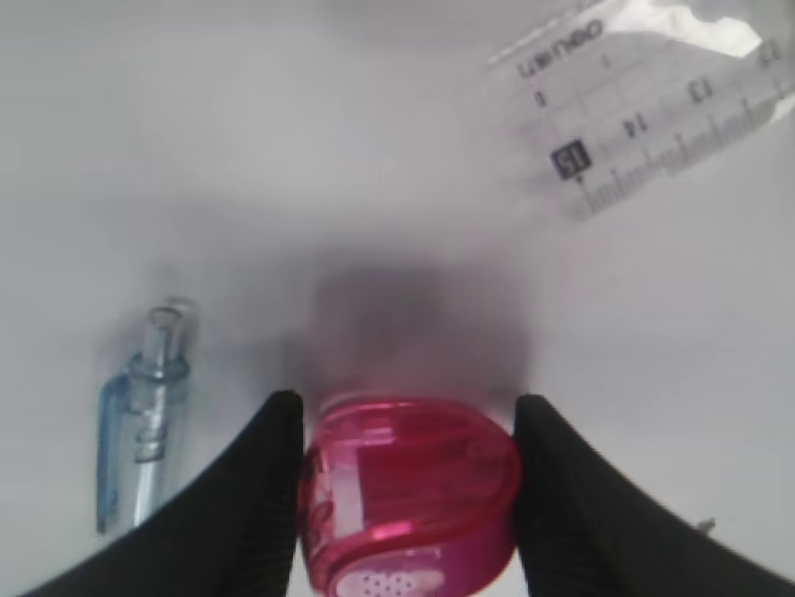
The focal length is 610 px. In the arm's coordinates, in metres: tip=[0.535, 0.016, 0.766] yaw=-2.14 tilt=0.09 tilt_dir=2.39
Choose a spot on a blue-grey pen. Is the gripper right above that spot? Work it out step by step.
Blue-grey pen: at (142, 403)
Spot straight below the gripper: (410, 440)
Error right in the image ≈ -0.049 m
Error up in the image ≈ 0.011 m
Image right, in the arm's axes = (cos(yaw), sin(yaw)) = (cos(-2.14), sin(-2.14)) = (-0.539, -0.842)
Image up, in the arm's axes = (-sin(yaw), cos(yaw)) = (0.842, -0.539)
Move = error right * image right + error up * image up = -0.049 * (-0.539, -0.842) + 0.011 * (0.842, -0.539) = (0.036, 0.035) m
Target = tip + move = (0.535, 0.016) + (0.036, 0.035) = (0.571, 0.051) m
Distance to move = sqrt(0.036^2 + 0.035^2) = 0.050 m
Lined up (within 0.02 m)? 0.050 >= 0.02, so no
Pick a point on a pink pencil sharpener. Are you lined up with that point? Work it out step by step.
Pink pencil sharpener: at (410, 484)
Spot straight below the gripper: (410, 440)
Error right in the image ≈ 0.001 m
Error up in the image ≈ 0.012 m, ignoring height (the point only appears below the landing spot because of the viewpoint)
Image right, in the arm's axes = (cos(yaw), sin(yaw)) = (cos(-2.14), sin(-2.14)) = (-0.539, -0.842)
Image up, in the arm's axes = (-sin(yaw), cos(yaw)) = (0.842, -0.539)
Move = error right * image right + error up * image up = 0.001 * (-0.539, -0.842) + 0.012 * (0.842, -0.539) = (0.010, -0.007) m
Target = tip + move = (0.535, 0.016) + (0.010, -0.007) = (0.545, 0.009) m
Distance to move = sqrt(0.010^2 + (-0.007)^2) = 0.012 m
Lined up (within 0.02 m)? 0.012 < 0.02, so yes
